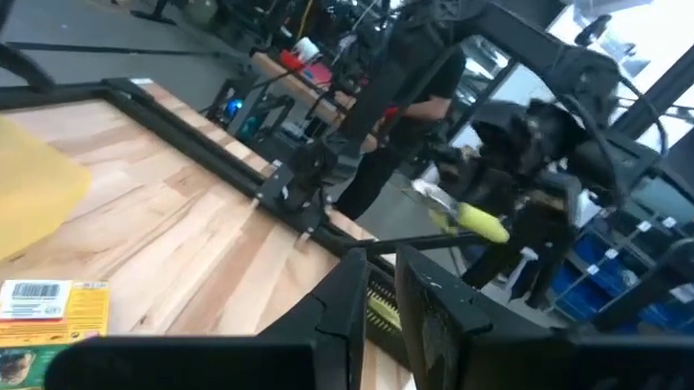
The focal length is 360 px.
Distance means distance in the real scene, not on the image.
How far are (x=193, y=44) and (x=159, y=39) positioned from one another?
0.603m

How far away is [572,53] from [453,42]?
0.559ft

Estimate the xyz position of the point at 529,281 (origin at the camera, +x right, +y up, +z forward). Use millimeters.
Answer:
(1365, -648, 2629)

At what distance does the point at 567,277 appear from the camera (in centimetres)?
422.1

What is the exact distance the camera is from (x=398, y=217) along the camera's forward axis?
3709 millimetres

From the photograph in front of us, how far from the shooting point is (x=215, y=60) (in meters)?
4.353

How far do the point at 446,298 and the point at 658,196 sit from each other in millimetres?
5485

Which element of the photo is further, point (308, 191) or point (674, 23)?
point (674, 23)

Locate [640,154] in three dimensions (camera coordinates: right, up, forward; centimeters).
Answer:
(31.3, 4.3, 37.3)

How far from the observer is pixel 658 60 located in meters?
3.503

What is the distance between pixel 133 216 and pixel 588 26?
4.689m

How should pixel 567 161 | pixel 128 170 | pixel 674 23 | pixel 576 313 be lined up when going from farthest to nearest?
pixel 576 313 > pixel 674 23 > pixel 128 170 > pixel 567 161

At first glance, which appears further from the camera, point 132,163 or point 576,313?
point 576,313

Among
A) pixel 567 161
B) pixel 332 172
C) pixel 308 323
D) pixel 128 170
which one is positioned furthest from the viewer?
pixel 332 172

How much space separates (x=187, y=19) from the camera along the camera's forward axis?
4.465 meters

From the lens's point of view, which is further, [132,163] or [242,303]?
[132,163]

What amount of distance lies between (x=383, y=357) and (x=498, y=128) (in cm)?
36.0

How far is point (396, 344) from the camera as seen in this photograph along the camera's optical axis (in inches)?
20.48

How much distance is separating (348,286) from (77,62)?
9.956ft

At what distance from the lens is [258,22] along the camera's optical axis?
430.7cm

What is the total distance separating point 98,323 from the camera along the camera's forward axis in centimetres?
29.2

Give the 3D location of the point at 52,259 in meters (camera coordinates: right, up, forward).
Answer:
(-0.277, -0.061, 0.335)

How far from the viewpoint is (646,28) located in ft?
11.433
